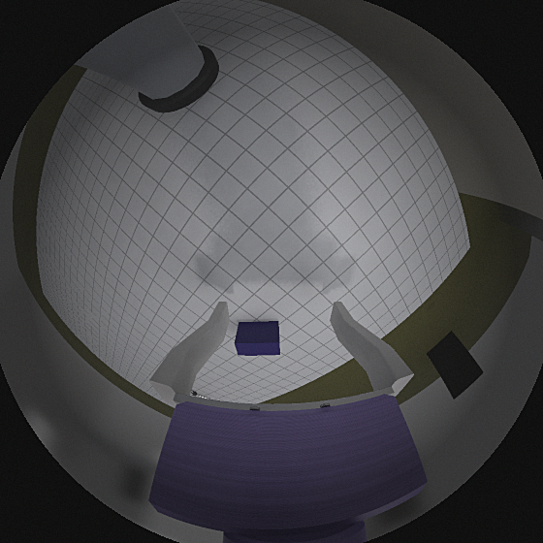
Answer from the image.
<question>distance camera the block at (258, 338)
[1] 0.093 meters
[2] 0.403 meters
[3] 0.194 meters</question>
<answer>3</answer>
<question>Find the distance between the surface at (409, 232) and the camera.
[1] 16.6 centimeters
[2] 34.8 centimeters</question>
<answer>1</answer>
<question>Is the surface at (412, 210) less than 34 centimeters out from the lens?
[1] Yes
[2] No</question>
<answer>1</answer>
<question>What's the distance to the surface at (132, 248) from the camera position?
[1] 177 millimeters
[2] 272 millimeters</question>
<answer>1</answer>
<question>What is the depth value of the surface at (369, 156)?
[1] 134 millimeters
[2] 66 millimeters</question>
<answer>1</answer>
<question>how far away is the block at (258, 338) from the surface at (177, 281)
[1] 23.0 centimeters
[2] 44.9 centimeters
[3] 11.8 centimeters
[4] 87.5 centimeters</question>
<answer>3</answer>
